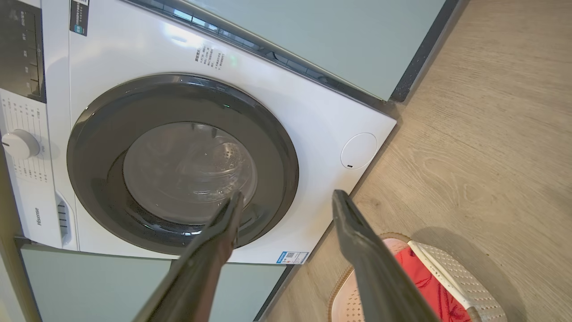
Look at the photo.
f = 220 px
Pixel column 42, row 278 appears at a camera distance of 22.6in.
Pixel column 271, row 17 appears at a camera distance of 16.4in.
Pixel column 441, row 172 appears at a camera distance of 19.1in.
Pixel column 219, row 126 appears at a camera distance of 18.3in.
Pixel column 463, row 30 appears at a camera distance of 20.2in.
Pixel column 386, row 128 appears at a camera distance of 23.4in.
